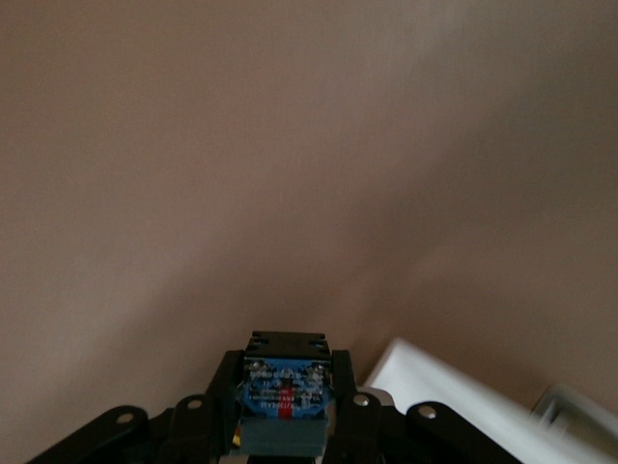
| the spot at pixel (40,242) distance to camera | 29.2 cm |
| distance the spot at pixel (272,421) to the spot at pixel (454,63) | 26.6 cm |
| distance from the spot at pixel (82,403) to the spot at pixel (312,231) | 24.1 cm |
| greater camera distance (the spot at pixel (312,231), the spot at pixel (272,421)) | the spot at pixel (312,231) |
| the spot at pixel (234,280) camera distance | 29.5 cm |
| the spot at pixel (454,63) camera depth | 27.3 cm |
